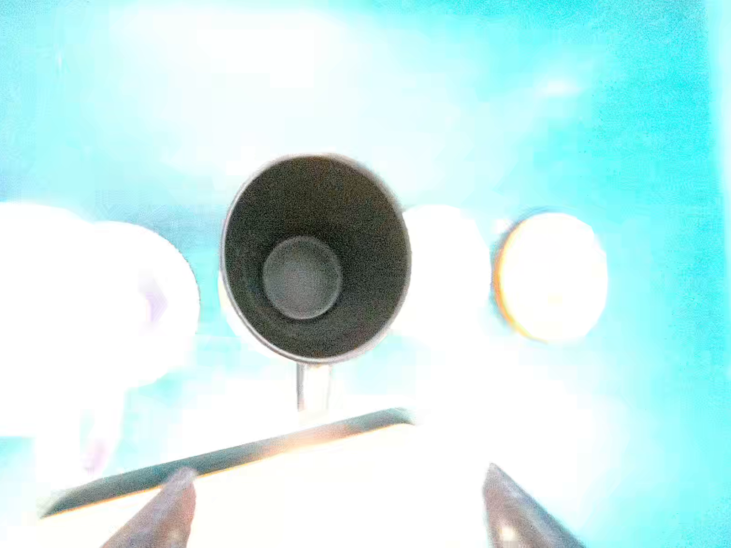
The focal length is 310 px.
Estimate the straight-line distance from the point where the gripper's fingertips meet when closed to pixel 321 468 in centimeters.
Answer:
16.4

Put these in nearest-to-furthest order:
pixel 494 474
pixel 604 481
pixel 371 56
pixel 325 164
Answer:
pixel 494 474, pixel 325 164, pixel 371 56, pixel 604 481

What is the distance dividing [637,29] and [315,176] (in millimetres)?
417

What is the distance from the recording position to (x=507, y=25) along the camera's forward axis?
322 mm

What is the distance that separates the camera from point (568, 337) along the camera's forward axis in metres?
0.301

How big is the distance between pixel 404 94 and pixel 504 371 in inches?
9.75

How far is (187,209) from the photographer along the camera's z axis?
22.1cm

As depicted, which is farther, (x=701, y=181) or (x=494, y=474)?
(x=701, y=181)

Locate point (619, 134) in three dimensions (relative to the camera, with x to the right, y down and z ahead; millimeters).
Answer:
(257, -131, 352)

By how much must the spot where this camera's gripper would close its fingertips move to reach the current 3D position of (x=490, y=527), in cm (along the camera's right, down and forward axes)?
(4.5, 0.8, -0.4)

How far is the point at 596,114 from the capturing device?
0.345 m

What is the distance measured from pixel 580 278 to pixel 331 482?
0.286 m

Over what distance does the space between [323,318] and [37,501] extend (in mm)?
223

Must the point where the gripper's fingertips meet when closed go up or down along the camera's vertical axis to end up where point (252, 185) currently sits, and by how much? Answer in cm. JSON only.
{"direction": "up", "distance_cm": 9.4}

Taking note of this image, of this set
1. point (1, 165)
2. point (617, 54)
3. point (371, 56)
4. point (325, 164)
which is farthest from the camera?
point (617, 54)

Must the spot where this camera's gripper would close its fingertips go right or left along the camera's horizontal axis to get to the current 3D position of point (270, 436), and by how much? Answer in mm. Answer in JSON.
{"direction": "left", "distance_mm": 64}

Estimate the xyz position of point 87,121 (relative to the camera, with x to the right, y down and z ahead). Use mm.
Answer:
(-196, -101, 208)

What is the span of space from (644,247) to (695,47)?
21.9 centimetres

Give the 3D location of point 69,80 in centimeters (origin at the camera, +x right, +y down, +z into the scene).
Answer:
(-20.7, -12.6, 20.7)

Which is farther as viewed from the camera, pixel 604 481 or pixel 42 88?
pixel 604 481

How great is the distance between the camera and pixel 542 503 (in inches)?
11.35

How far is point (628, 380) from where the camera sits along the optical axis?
1.085 feet

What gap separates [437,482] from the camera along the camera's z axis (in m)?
0.257

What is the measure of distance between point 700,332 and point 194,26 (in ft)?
1.837

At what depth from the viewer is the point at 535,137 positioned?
0.321m

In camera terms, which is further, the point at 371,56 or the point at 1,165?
the point at 371,56

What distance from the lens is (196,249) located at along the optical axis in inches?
8.67
